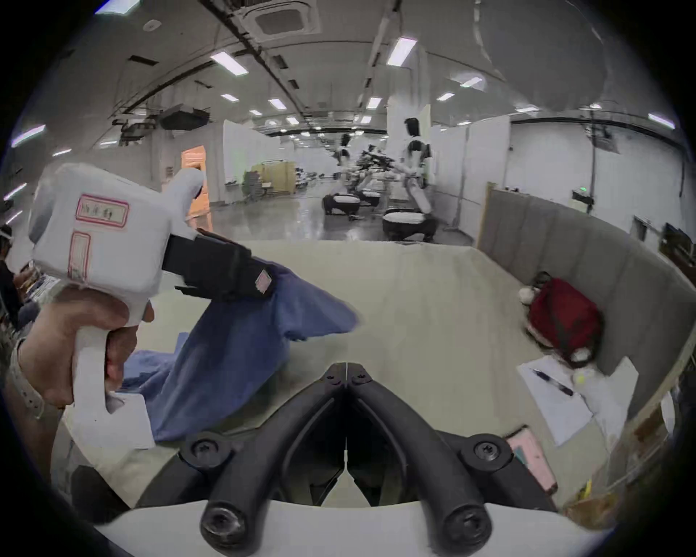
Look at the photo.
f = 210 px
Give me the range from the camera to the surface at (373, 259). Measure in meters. 0.826 m.
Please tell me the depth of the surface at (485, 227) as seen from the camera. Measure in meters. 0.908 m.
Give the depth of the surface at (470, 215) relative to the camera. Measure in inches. 102.2 in.
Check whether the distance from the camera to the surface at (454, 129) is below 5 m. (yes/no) Yes.
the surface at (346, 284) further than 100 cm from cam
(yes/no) No.
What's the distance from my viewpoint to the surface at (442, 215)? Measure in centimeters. 348.0 cm.
